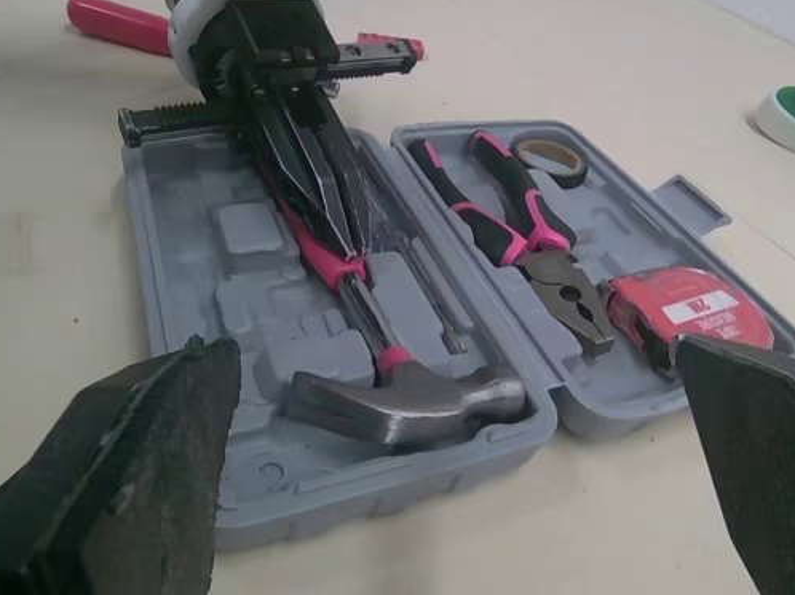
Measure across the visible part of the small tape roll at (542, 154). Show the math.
True size ≈ 4.3 cm
Endpoints: (518, 140), (583, 178)
Size in the image = √((583 − 518)² + (178 − 140)²) = 75 px
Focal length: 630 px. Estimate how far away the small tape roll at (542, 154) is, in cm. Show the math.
Depth = focal length × true size / size in the image = 630 × 4.3 / 75 = 36.1 cm
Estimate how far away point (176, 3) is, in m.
0.247
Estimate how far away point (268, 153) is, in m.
0.247
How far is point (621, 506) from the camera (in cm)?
20.6
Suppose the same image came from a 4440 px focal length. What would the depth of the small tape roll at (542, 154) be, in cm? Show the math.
Depth = focal length × true size / size in the image = 4440 × 4.3 / 75 = 254.6 cm
